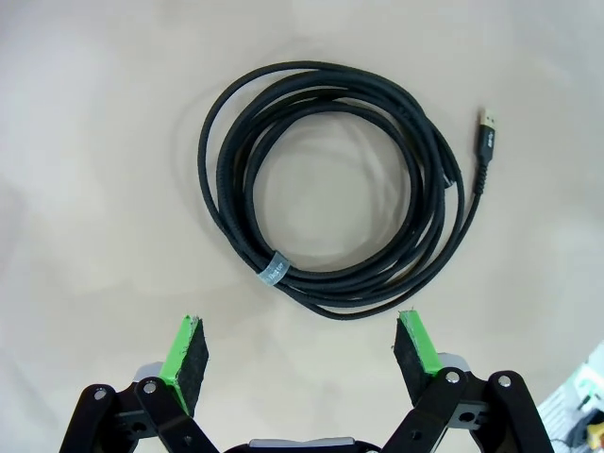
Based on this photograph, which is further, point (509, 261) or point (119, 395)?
point (509, 261)

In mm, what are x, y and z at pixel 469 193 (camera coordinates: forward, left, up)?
(208, -112, 26)

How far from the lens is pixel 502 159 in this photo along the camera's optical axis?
208mm

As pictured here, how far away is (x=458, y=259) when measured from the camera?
21.4 cm

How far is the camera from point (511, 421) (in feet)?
0.23

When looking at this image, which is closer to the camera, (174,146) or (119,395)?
(119,395)

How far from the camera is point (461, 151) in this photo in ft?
0.67

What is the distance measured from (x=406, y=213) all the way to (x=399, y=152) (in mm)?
38

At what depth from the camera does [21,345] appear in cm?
18.7

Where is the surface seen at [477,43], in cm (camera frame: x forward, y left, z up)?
(19.4, -12.5, 13.4)

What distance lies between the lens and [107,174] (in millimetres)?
181

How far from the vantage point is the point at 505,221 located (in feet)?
0.71

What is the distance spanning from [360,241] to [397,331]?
80 mm

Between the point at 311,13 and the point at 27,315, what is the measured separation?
0.28 m

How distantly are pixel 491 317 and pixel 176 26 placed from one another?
0.29 m

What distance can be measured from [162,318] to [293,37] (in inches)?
7.48

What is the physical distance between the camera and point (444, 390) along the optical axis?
0.09 metres

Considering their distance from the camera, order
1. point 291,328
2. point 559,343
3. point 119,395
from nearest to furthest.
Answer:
point 119,395, point 291,328, point 559,343

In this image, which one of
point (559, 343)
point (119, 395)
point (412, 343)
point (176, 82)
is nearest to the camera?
point (119, 395)

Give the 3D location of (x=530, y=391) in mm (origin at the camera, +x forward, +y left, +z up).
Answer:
(248, -219, -151)

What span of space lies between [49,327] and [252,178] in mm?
180

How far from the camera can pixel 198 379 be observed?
12.0 centimetres

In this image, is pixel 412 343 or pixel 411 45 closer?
pixel 412 343
